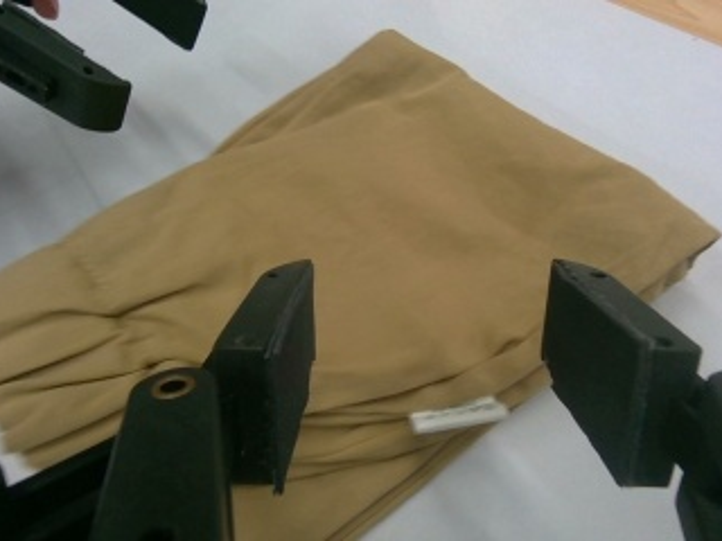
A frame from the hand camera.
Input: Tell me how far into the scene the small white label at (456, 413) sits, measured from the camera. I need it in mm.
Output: Looks like 149 millimeters.
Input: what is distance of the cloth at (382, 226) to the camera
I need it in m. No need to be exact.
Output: I'd say 0.19 meters.
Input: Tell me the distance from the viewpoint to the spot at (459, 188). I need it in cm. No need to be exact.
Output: Roughly 19 centimeters.
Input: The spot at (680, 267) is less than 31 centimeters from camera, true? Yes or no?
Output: yes
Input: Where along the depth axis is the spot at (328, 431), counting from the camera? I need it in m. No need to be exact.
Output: Close to 0.15 meters.
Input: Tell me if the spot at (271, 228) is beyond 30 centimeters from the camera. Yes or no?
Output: no
